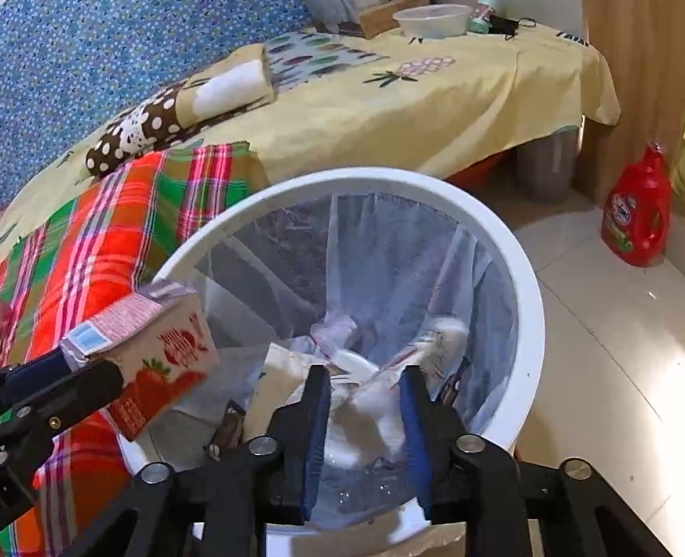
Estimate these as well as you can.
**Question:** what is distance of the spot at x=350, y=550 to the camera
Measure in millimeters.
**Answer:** 97

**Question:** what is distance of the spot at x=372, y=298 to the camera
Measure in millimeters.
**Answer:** 298

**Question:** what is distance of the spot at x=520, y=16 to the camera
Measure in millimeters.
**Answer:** 697

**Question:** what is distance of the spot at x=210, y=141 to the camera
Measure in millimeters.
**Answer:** 601

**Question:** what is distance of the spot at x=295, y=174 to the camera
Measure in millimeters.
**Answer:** 544

